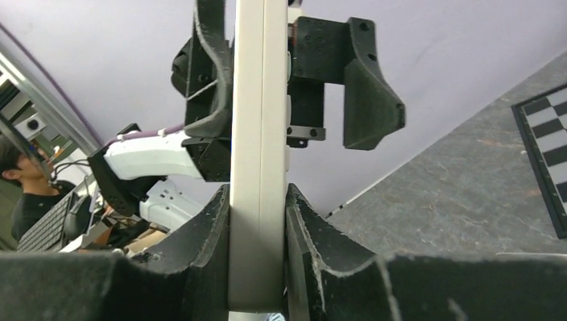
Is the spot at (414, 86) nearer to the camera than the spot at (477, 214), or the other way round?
The spot at (477, 214).

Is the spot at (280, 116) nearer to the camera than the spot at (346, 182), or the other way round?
The spot at (280, 116).

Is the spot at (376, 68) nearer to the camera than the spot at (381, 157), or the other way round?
The spot at (376, 68).

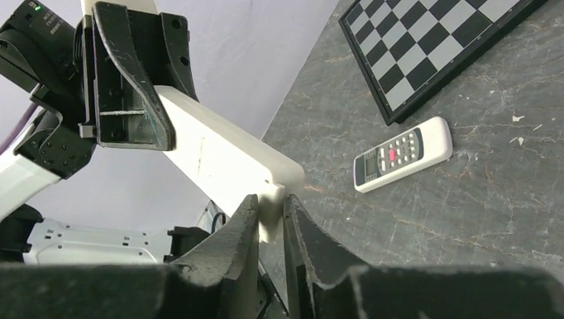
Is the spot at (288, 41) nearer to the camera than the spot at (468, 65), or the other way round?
The spot at (468, 65).

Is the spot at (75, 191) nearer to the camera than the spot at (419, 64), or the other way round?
The spot at (419, 64).

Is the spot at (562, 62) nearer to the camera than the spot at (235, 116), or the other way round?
The spot at (562, 62).

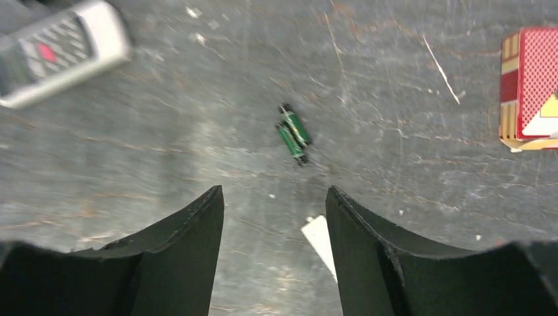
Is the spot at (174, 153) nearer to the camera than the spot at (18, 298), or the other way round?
The spot at (18, 298).

